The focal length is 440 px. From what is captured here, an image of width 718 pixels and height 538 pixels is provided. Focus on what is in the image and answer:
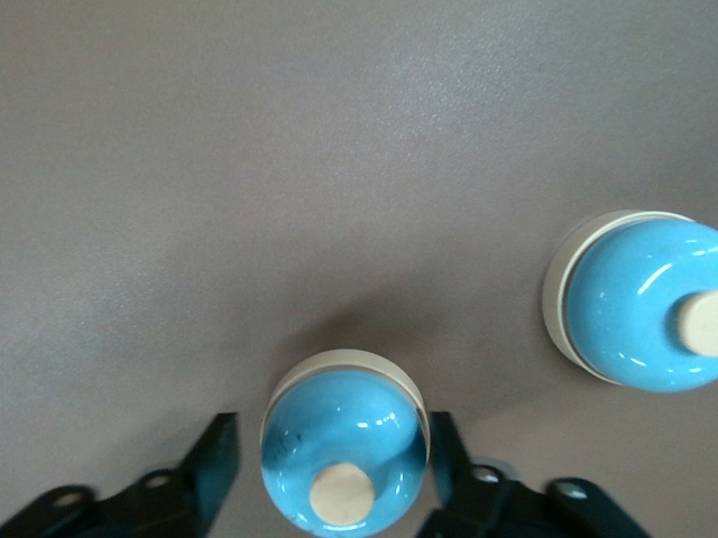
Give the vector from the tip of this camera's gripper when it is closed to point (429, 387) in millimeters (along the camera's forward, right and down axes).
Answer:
(7, 37, -14)

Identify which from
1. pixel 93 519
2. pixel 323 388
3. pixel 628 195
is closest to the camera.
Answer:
pixel 93 519

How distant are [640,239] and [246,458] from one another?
0.166m

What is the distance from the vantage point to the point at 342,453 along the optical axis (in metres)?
0.123

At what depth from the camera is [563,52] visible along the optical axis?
15.1 centimetres

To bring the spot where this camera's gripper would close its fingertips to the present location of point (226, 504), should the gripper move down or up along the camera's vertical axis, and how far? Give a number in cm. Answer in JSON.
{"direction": "down", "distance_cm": 3.8}

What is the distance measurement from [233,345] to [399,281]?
69 millimetres

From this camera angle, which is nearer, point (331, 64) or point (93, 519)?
point (93, 519)

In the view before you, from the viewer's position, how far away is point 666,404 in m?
0.171

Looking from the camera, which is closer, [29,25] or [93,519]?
[93,519]

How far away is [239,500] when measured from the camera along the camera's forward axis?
0.588 feet

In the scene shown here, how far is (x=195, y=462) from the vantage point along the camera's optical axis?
0.396 ft

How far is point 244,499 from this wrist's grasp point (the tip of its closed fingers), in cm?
5.4

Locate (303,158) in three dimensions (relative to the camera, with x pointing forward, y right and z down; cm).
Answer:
(15.8, -2.1, -4.1)

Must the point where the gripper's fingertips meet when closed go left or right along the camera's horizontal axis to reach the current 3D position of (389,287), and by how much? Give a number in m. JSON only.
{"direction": "right", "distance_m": 0.021}

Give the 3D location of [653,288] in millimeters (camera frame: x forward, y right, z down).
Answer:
(129, 88, 5)

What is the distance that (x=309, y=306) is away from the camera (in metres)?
0.166

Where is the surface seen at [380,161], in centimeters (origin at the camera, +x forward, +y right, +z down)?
(15.8, 0.7, -4.0)

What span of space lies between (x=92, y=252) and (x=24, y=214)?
28 millimetres

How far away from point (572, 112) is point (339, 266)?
3.97 inches

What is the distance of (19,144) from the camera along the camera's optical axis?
0.157 m

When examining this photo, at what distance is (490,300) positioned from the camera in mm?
165

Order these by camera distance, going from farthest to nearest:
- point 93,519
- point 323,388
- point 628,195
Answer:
point 628,195
point 323,388
point 93,519

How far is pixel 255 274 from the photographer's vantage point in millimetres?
164

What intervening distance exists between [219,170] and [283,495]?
4.41 inches

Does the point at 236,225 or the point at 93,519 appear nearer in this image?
the point at 93,519

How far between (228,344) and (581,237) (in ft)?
0.454
